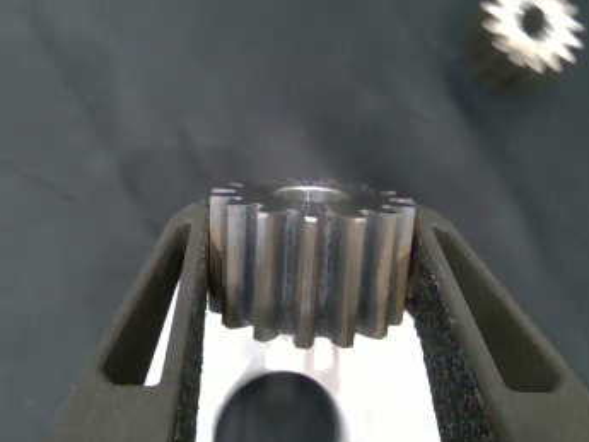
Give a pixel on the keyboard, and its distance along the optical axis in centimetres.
Not in the image.
depth from camera for the surface at [458, 57]
26 centimetres.
At which pixel can you see the held gear, and how far away, in centimetres?
[309, 265], 10 centimetres
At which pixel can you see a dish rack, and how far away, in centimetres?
Dish rack not visible.
depth from camera for the surface at [384, 120]
24 centimetres.
